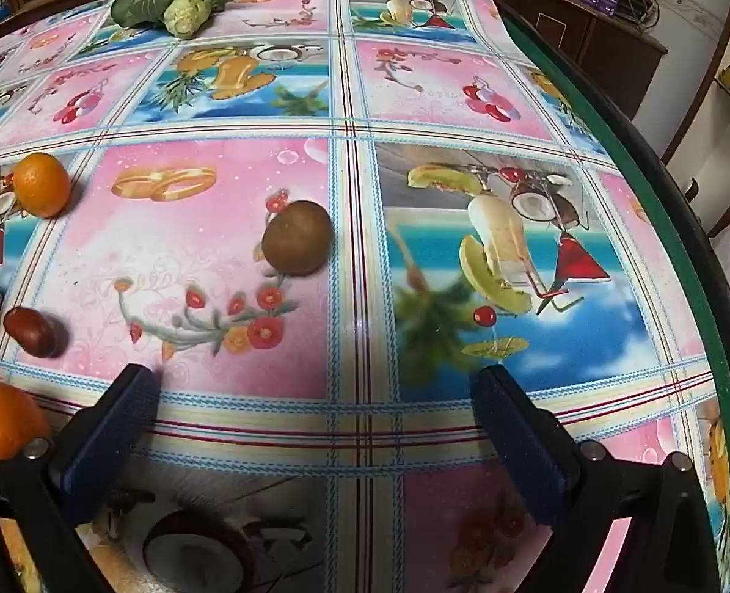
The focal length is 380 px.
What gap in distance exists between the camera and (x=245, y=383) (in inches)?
4.38

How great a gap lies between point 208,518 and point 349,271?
97 millimetres

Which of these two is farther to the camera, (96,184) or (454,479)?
(96,184)

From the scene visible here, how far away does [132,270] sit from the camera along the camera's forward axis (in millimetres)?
125

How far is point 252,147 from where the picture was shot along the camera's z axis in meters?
0.17

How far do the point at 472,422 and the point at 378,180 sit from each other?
0.358 ft

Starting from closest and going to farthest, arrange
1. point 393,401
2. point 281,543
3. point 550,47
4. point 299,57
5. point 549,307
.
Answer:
point 281,543 < point 393,401 < point 549,307 < point 299,57 < point 550,47

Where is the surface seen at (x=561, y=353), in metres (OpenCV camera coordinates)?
(0.075, 0.023, 0.129)

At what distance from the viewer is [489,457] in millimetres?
108

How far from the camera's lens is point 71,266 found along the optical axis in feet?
0.40

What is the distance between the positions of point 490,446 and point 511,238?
0.09 metres

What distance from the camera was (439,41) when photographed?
0.28m

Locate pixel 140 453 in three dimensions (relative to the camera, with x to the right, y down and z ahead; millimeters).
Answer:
(-66, 50, 93)

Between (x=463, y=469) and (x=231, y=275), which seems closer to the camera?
(x=463, y=469)

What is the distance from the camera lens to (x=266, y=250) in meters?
0.12

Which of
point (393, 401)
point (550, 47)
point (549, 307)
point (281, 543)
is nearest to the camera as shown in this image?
point (281, 543)

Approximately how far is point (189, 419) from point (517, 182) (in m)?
0.18

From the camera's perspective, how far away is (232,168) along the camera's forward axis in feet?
0.52

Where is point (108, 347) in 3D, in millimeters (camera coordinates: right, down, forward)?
(-88, 20, 108)

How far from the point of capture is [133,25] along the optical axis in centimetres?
26.9

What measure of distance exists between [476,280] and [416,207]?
0.04 meters

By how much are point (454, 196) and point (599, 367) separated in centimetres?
9.8

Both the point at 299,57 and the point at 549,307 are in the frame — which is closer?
the point at 549,307
